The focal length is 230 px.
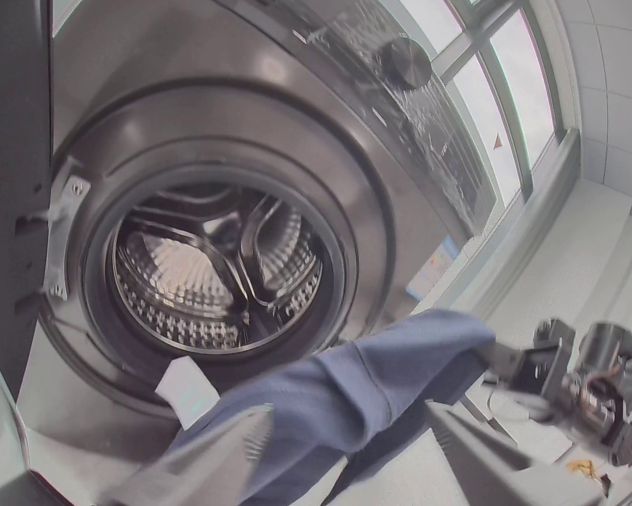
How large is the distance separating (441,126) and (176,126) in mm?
277

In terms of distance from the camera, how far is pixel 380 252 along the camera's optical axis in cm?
29.8

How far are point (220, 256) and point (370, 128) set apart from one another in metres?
0.424

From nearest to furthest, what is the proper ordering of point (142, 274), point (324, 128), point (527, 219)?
1. point (324, 128)
2. point (142, 274)
3. point (527, 219)

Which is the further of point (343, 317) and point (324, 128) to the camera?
point (343, 317)

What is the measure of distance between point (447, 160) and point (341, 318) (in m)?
0.263

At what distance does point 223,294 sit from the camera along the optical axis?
55.8 centimetres

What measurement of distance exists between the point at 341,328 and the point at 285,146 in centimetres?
25.8

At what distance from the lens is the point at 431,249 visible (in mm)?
325

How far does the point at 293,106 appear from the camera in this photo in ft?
0.640

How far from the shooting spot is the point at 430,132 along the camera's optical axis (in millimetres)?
236

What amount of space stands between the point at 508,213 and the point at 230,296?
7.080 ft

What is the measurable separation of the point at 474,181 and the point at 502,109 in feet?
4.777

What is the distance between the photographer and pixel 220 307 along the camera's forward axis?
55.3cm

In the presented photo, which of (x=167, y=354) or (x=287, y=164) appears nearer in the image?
(x=287, y=164)

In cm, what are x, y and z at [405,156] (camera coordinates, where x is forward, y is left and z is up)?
(24.4, -9.9, 11.2)

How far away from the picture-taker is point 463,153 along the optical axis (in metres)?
0.270

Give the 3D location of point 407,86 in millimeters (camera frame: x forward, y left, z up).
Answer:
(205, -88, 176)

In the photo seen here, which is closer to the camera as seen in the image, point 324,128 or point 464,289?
point 324,128

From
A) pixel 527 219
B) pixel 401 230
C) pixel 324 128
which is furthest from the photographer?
pixel 527 219

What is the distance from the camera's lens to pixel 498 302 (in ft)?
5.610

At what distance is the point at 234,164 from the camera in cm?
20.1

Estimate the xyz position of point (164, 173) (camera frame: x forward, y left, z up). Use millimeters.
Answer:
(181, 131, 71)
